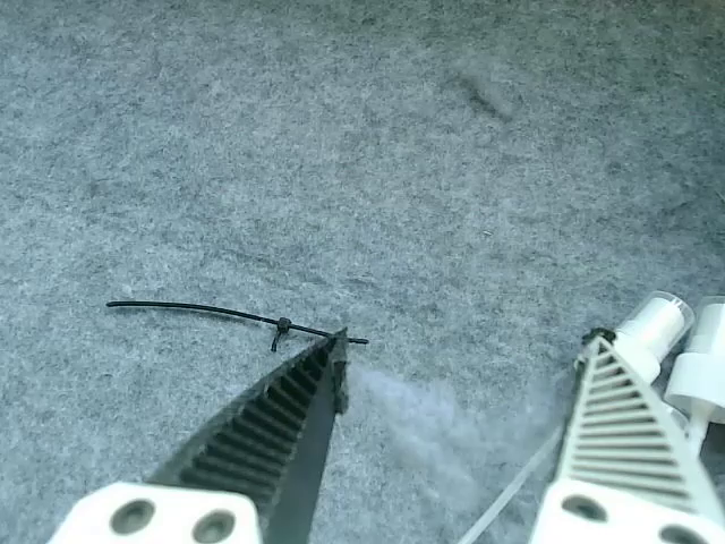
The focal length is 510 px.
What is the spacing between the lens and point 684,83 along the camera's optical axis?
233mm

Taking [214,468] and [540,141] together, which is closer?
[214,468]

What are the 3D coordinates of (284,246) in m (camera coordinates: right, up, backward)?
(-0.033, 0.011, -0.219)

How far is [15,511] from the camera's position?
0.622 ft

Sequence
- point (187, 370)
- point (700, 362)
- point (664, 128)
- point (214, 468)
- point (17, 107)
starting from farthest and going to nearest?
1. point (17, 107)
2. point (664, 128)
3. point (187, 370)
4. point (700, 362)
5. point (214, 468)

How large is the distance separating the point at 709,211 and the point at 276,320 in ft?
0.601

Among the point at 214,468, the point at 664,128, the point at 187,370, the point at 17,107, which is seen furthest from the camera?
the point at 17,107

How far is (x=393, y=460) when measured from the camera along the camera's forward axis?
0.611ft

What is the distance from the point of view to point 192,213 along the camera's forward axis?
22.8 cm

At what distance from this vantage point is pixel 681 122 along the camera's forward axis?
226 mm

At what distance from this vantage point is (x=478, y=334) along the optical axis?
7.87 inches

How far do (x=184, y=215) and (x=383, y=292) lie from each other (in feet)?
0.315

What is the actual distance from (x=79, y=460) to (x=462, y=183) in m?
0.189

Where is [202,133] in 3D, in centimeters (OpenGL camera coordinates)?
(-7.5, 6.5, -24.2)

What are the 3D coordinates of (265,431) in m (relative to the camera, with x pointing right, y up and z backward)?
(-0.018, -0.030, -0.098)

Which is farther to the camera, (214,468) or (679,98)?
(679,98)

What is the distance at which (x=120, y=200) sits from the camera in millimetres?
233

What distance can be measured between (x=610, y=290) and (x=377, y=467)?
0.371 ft

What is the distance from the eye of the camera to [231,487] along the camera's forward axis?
8.4 cm

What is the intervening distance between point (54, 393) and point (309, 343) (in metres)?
0.103

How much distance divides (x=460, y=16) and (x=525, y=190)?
101 mm

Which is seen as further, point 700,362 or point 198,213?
point 198,213

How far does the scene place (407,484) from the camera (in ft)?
0.601
